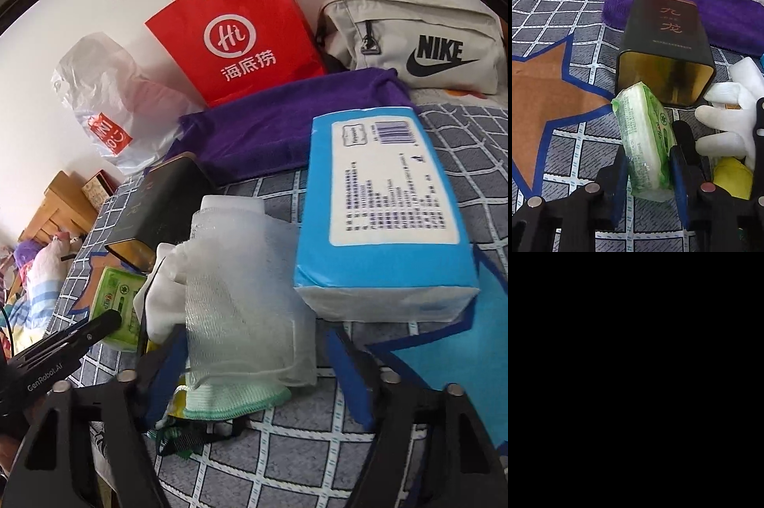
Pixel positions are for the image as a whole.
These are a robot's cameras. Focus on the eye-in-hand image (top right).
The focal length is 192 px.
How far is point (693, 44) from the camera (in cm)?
15.2
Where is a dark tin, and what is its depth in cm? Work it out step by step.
Position in the image: (668, 48)
Opposite edges: (620, 41), (714, 61)
Span in pixels = sqrt((714 - 620)^2 + (61 - 41)^2) = 96 px
True span ≈ 7.6 cm
Distance from the camera = focal length * true span / span in pixels = 192 * 7.6 / 96 = 15.2 cm
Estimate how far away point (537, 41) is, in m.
0.204
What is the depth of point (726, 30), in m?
0.243
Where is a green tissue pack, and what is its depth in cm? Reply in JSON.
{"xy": [644, 133], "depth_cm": 11.0}
